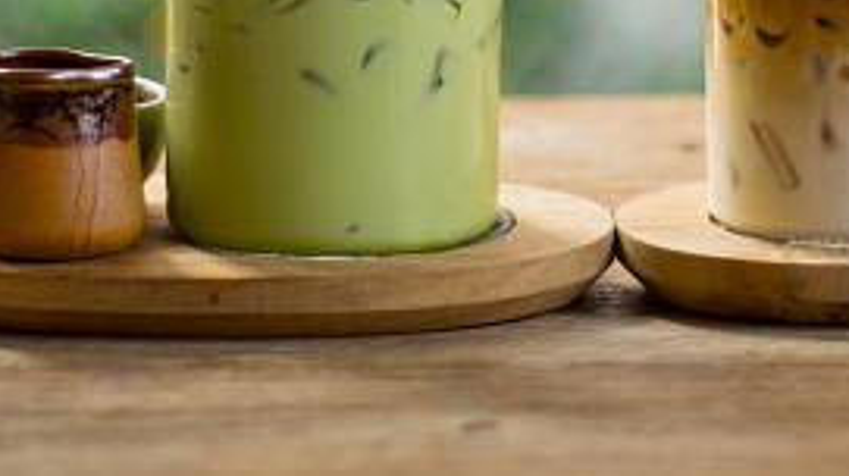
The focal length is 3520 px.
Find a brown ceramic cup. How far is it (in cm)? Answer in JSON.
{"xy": [51, 155], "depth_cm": 98.8}
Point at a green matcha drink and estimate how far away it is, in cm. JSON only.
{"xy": [333, 32], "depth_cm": 99.0}
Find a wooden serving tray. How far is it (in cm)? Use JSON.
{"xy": [236, 286], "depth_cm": 97.8}
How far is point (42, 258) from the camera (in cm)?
99.7
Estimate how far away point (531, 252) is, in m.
1.004
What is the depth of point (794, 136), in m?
1.003
